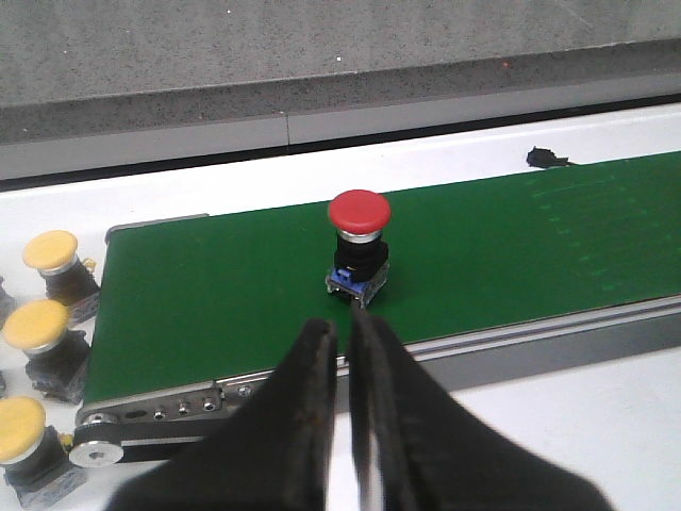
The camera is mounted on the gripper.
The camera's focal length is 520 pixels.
The red button at (360,212) and the yellow button at (22,414): distance?
(A) 2.6 in (B) 5.8 in (C) 8.8 in (D) 3.9 in
(C)
What width must the gripper clear to close on the red button at (360,212)?
(A) 10.6 in (B) 2.8 in (C) 1.4 in (D) 5.4 in
(C)
